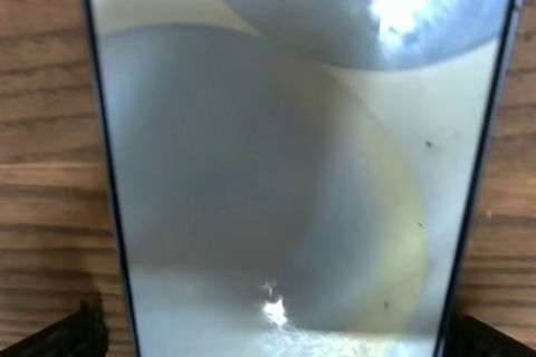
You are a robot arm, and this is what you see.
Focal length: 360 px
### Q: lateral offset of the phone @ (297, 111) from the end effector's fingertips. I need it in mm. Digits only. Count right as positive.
+5

